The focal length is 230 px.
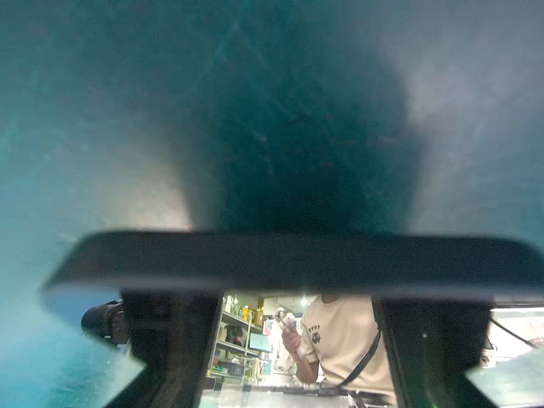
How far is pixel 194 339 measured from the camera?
7.4cm

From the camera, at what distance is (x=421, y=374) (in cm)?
5.9

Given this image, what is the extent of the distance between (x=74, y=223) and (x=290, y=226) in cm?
6.3

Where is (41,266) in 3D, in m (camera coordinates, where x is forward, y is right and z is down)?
(0.084, -0.077, 0.019)

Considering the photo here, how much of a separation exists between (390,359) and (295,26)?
8.8cm

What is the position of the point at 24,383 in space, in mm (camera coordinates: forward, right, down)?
(151, -145, 99)

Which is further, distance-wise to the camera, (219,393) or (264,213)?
(219,393)

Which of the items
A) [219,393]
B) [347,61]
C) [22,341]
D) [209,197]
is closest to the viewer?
[347,61]

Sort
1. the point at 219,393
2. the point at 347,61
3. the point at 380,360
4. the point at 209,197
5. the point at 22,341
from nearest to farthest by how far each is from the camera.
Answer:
the point at 347,61, the point at 209,197, the point at 380,360, the point at 22,341, the point at 219,393

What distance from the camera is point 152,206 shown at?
0.065 metres

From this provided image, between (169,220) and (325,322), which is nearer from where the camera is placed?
(169,220)

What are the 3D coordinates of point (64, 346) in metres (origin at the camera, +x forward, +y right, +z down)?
(0.120, -0.099, 0.064)

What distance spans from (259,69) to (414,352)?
7.9cm

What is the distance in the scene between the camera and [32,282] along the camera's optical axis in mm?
89

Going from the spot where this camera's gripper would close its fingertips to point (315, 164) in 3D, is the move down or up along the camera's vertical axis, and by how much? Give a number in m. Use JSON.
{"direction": "up", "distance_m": 0.056}

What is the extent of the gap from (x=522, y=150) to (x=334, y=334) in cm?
8.4

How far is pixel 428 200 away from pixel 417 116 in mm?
23

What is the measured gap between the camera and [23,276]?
87mm

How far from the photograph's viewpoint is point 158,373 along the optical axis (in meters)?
0.065

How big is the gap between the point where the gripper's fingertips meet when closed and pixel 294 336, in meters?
0.012

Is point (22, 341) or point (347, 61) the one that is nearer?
point (347, 61)

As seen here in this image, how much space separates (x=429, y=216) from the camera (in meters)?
0.062

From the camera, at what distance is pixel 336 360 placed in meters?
0.099

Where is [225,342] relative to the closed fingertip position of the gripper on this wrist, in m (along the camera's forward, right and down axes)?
(0.003, -0.028, 0.007)

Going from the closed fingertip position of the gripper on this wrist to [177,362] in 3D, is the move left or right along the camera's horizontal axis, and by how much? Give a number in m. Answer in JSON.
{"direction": "left", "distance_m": 0.035}

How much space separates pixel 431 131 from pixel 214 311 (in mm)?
82

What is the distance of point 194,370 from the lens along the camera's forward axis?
0.072 metres
